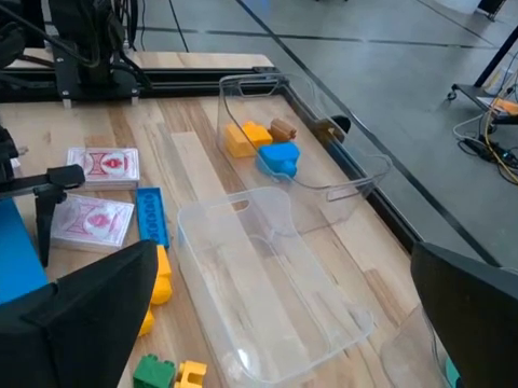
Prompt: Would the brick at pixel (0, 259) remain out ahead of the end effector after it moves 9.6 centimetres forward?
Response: Yep.

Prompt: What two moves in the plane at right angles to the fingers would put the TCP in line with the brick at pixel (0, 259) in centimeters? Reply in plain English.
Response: 25.8 centimetres to the left and 12.3 centimetres down in the gripper's frame.

